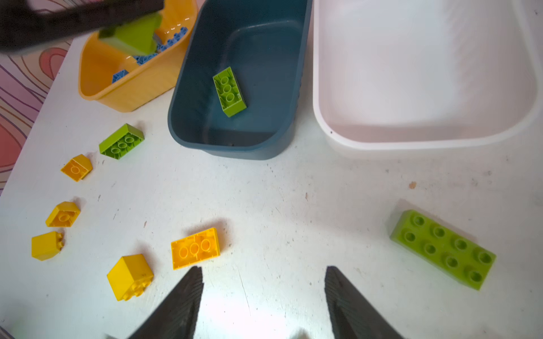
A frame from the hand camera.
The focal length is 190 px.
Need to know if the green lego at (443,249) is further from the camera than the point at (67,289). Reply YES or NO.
NO
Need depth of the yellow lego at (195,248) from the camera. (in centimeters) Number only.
23.9
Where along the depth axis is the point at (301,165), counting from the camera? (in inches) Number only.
9.5
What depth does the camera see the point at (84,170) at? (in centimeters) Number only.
35.9
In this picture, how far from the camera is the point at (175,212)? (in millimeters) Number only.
282
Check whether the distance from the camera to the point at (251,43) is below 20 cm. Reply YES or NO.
NO
